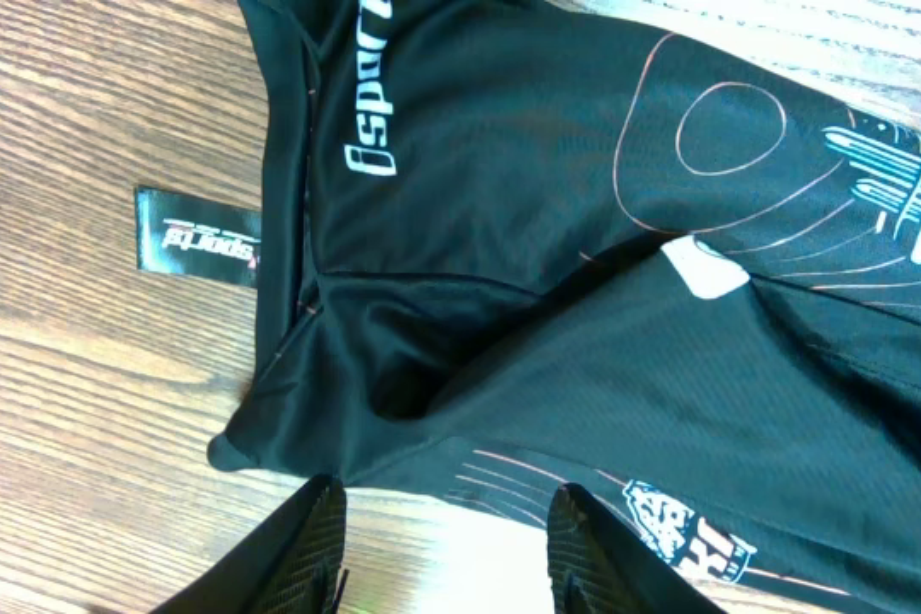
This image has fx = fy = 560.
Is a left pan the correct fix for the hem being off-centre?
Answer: yes
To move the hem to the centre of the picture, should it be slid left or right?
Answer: right
